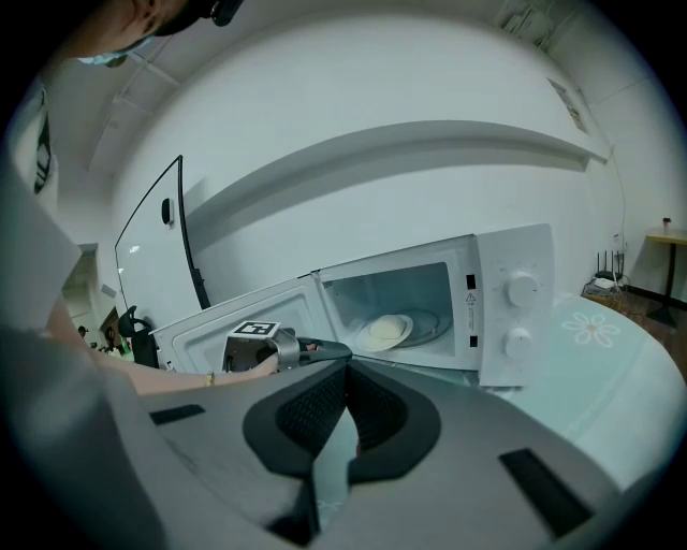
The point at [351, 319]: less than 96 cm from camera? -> yes
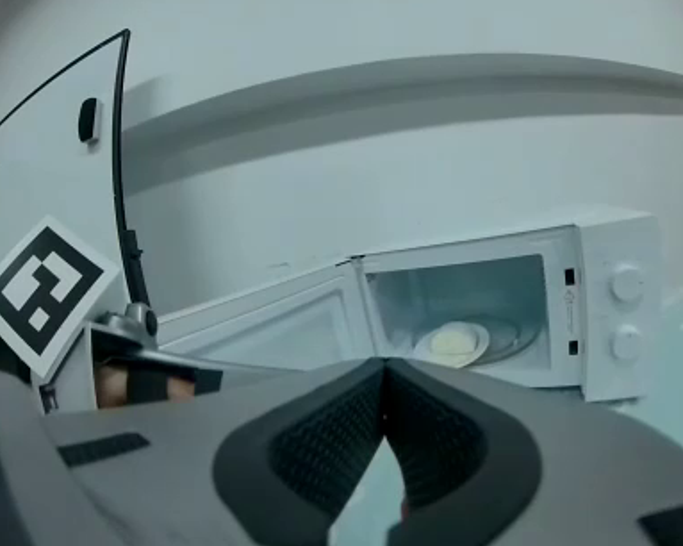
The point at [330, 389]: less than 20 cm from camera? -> yes
